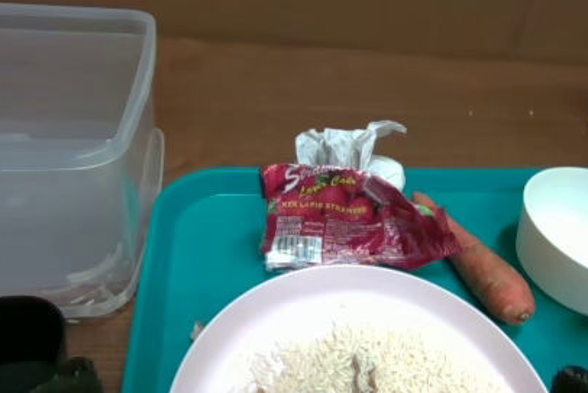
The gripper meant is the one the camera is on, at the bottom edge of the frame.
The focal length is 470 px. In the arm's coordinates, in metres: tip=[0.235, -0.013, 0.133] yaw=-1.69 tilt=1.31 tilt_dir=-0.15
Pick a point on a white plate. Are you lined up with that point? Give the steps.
White plate: at (312, 298)
Going straight down, the gripper lands: below the image
Offset right in the image ≈ 0.007 m
Offset up in the image ≈ 0.124 m
Image right, in the arm's axes = (cos(yaw), sin(yaw)) = (cos(-1.69), sin(-1.69)) = (-0.119, -0.993)
Image up, in the arm's axes = (-sin(yaw), cos(yaw)) = (0.993, -0.119)
Move = offset right × image right + offset up × image up = 0.007 × (-0.119, -0.993) + 0.124 × (0.993, -0.119) = (0.122, -0.022) m
Goal = tip + move = (0.235, -0.013) + (0.122, -0.022) = (0.357, -0.035) m
Length of the move = √(0.122² + (-0.022)²) = 0.124 m
Lined up (within 0.02 m)? 0.124 ≥ 0.02, so no
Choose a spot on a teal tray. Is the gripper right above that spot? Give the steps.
Teal tray: at (202, 267)
Going straight down, the gripper lands: below the image
Offset right in the image ≈ -0.063 m
Offset up in the image ≈ 0.155 m
Image right, in the arm's axes = (cos(yaw), sin(yaw)) = (cos(-1.69), sin(-1.69)) = (-0.119, -0.993)
Image up, in the arm's axes = (-sin(yaw), cos(yaw)) = (0.993, -0.119)
Move = offset right × image right + offset up × image up = -0.063 × (-0.119, -0.993) + 0.155 × (0.993, -0.119) = (0.161, 0.044) m
Goal = tip + move = (0.235, -0.013) + (0.161, 0.044) = (0.396, 0.031) m
Length of the move = √(0.161² + 0.044²) = 0.167 m
Lined up (within 0.02 m)? 0.167 ≥ 0.02, so no
